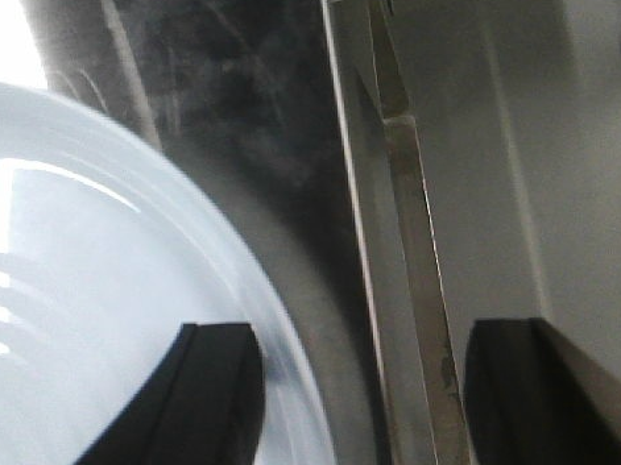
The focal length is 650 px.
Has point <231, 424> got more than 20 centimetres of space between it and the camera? no
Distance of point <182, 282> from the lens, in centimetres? Looks like 15.0 centimetres.
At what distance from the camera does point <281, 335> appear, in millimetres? Estimated at 136 millimetres.
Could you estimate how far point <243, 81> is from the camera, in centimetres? That's 14.8 centimetres.
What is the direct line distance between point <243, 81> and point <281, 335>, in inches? They're about 2.2 inches apart.
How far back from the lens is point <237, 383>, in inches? Somewhere near 4.0 inches.
